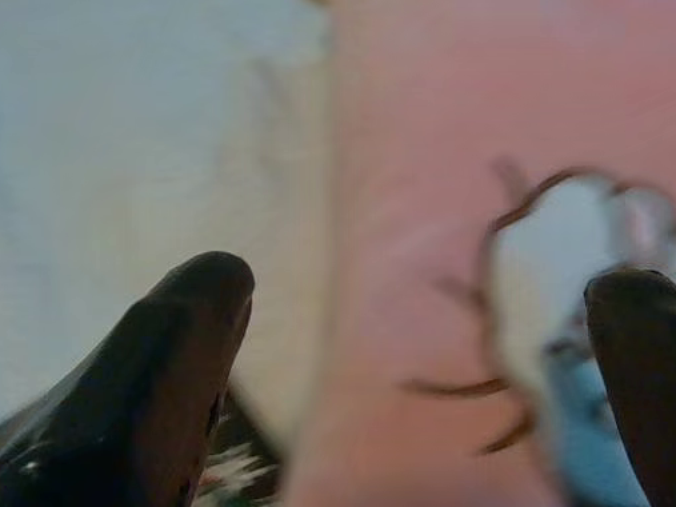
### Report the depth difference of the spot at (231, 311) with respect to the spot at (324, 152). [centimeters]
-22.2 centimeters

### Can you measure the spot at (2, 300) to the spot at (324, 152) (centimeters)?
17.3 centimeters

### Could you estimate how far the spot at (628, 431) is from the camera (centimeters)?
8.9 centimeters

